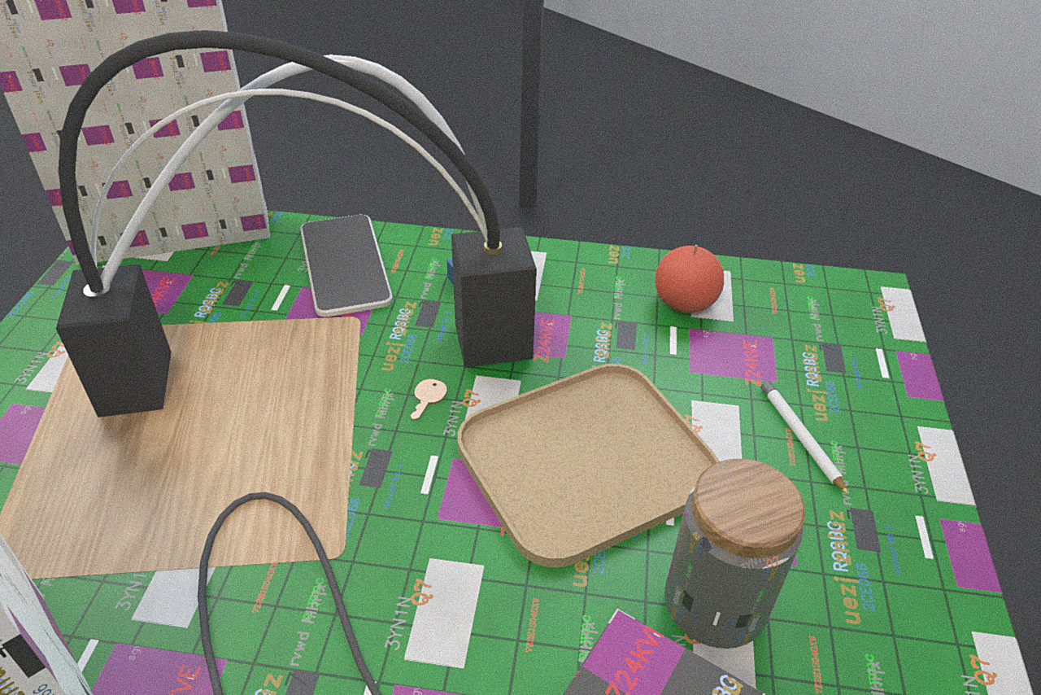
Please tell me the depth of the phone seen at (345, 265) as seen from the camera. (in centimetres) 88.8 centimeters
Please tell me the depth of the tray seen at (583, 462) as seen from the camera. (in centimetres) 71.0 centimeters
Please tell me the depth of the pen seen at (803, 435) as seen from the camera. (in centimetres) 72.8 centimeters
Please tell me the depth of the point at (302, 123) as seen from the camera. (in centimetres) 262.5 centimeters
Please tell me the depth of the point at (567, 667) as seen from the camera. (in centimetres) 58.3 centimeters
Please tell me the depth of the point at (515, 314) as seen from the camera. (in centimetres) 75.7 centimeters
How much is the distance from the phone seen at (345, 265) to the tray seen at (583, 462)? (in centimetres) 34.6 centimeters
